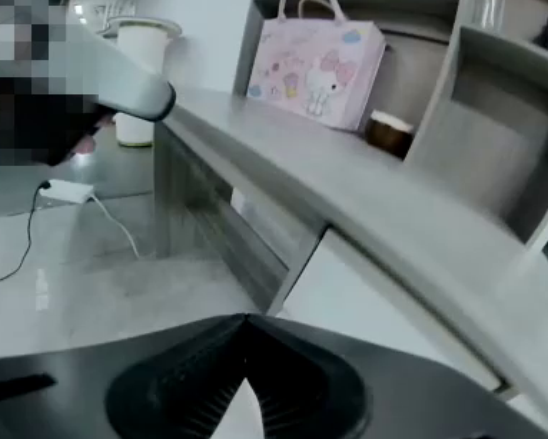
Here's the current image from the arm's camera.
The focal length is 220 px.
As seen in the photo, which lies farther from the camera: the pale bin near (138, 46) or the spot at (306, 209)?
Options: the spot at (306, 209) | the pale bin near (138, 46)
the pale bin near (138, 46)
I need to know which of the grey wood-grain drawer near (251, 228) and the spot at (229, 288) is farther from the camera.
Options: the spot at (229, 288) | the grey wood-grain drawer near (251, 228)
the spot at (229, 288)
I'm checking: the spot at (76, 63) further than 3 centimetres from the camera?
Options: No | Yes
Yes
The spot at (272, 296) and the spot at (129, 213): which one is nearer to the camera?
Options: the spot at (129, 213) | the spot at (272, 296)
the spot at (272, 296)
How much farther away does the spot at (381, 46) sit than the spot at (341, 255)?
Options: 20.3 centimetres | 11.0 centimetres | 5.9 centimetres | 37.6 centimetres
20.3 centimetres
